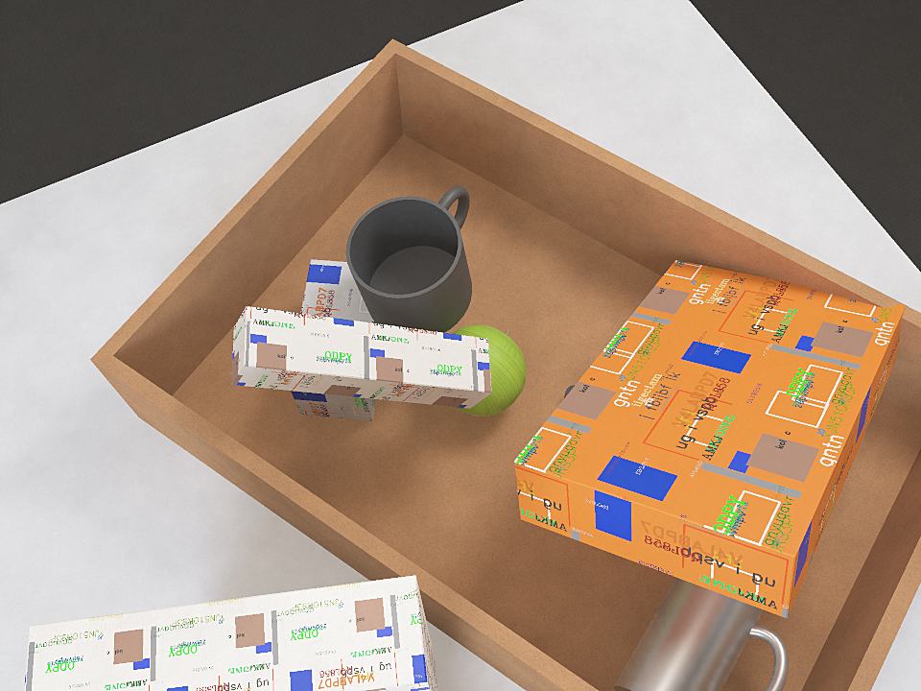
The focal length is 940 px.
Prompt: farther from camera: the mug seen at (413, 261) than the box seen at (359, 359)? True or false?
Response: true

Prompt: Find which of point (93, 120) and point (497, 307) lies farther from the camera. Tell me briefly.
Response: Ranking point (93, 120) and point (497, 307) by depth, the farther comes out as point (93, 120).

Prompt: At what distance from the camera does point (631, 440) appear? Roughly is fine. Tell me briefly.
Response: In camera coordinates, point (631, 440) has a depth of 653 mm.

Prompt: Distance, point (701, 676) to the box seen at (359, 359)? Roughly is fine. Tell me briefly.
Response: Between point (701, 676) and the box seen at (359, 359), the distance is 336 mm.

